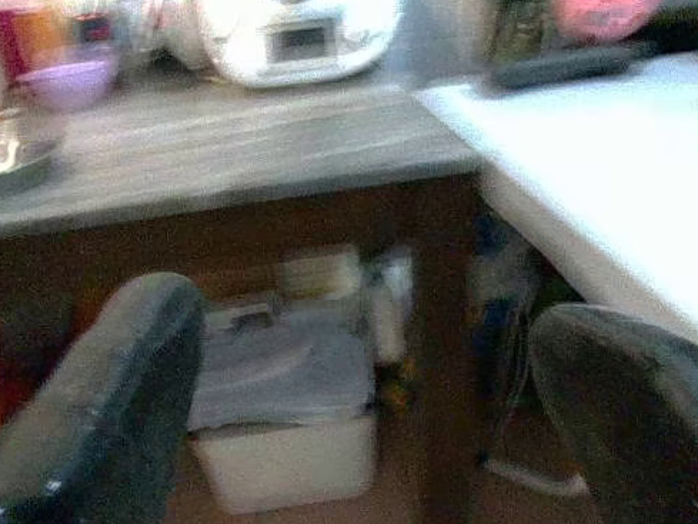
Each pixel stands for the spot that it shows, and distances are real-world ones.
What is the distance between point (x=253, y=397) and point (x=224, y=424), measured point to point?
Answer:
Straight line: 2.6 inches.
From where the camera stands, is point (x=617, y=159) or point (x=253, y=397) closer?
Answer:
I'd say point (x=617, y=159).
What's the distance between point (x=57, y=113) and point (x=162, y=453)?
Answer:
Around 38.7 inches, point to point.
So is point (x=162, y=453) further from the camera than 4 inches, would you say? Write 1 for yes and 0 for no.
Answer:
0
Estimate depth: point (x=57, y=113).
Answer:
Maybe 36.2 inches.
Say whether point (x=664, y=233) sits closer to the lens than point (x=311, y=419) does. Write 1 for yes and 0 for no.
Answer:
1
Tell me how far into the scene point (x=224, y=424) sits, measured from the camera.
Answer:
36.9 inches, roughly.
Give me the direct distance from point (x=311, y=419) to point (x=664, y=233).
Answer:
Roughly 27.3 inches in a straight line.
